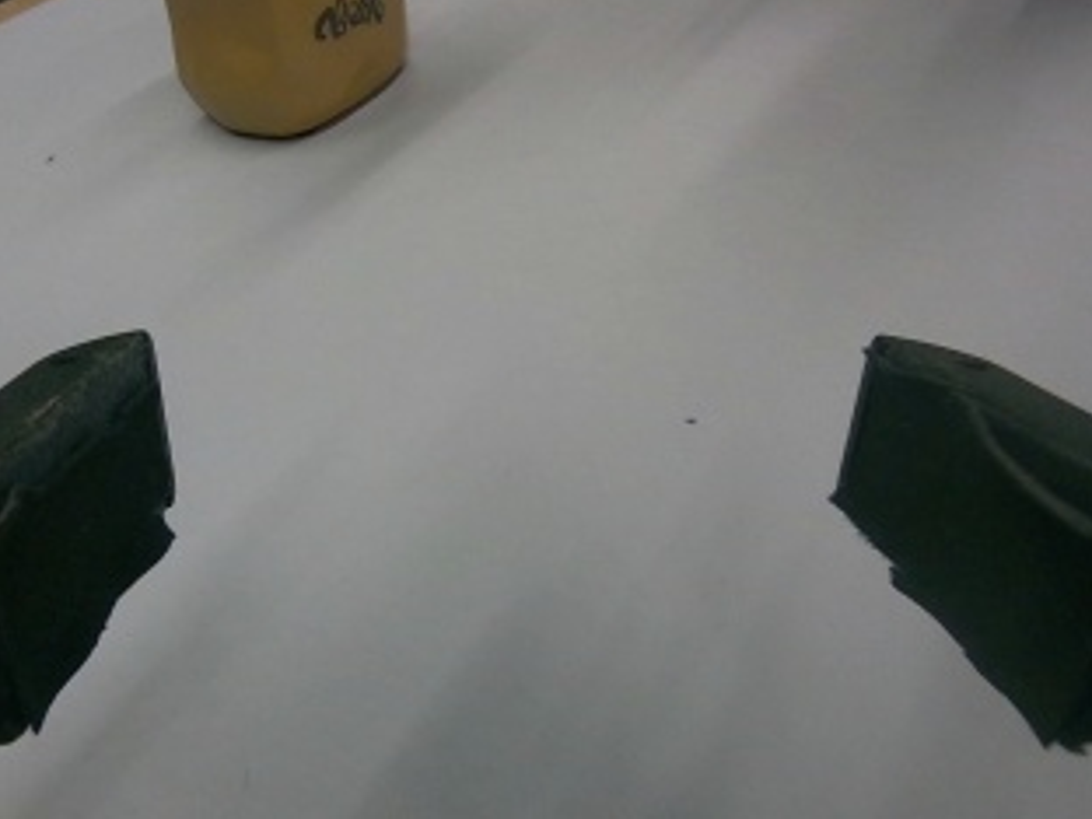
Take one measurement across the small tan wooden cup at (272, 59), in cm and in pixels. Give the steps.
True size ≈ 7.9 cm
Edges: (176, 59), (404, 59)
Size in the image = 404 - 176 = 228 px
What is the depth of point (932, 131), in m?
0.224
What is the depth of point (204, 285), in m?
0.216
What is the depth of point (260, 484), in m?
0.167
